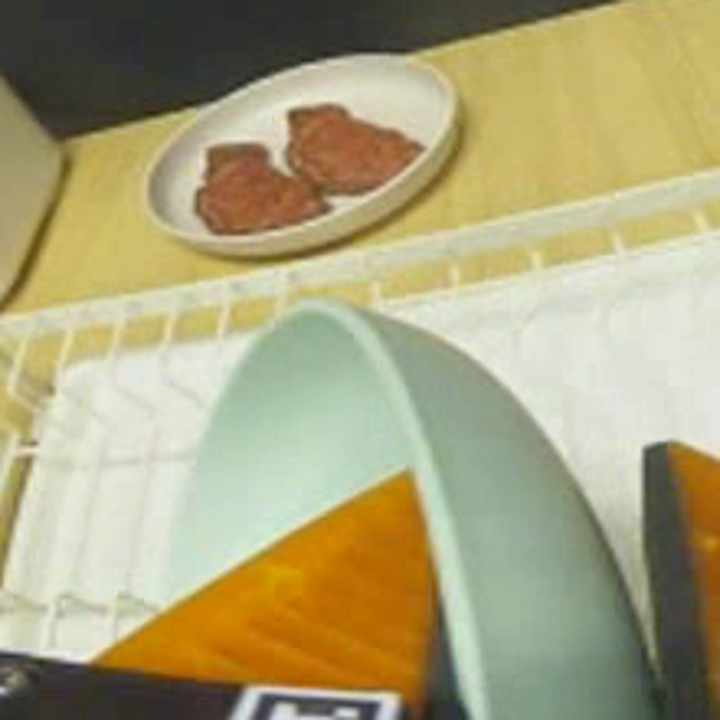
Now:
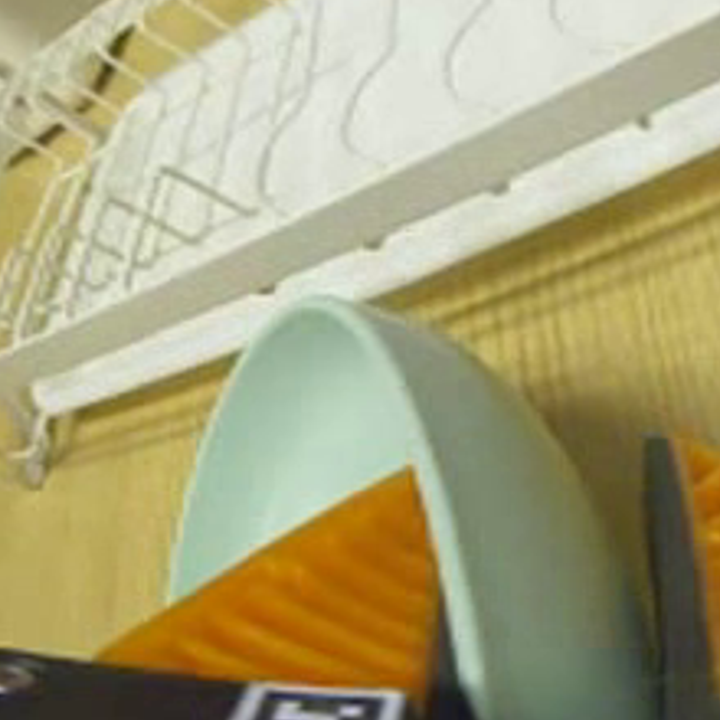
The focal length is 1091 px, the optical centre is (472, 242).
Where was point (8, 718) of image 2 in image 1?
on the gripper
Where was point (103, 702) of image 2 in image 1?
on the gripper
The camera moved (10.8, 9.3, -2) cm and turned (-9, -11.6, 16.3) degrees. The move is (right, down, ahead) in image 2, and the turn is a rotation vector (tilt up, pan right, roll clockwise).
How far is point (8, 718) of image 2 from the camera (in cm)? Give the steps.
Match in image 1: it moves with the camera, so can't triangulate
Estimated depth ≈ 7.9 cm
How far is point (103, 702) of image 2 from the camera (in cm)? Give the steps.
Match in image 1: it moves with the camera, so can't triangulate
Estimated depth ≈ 8.3 cm
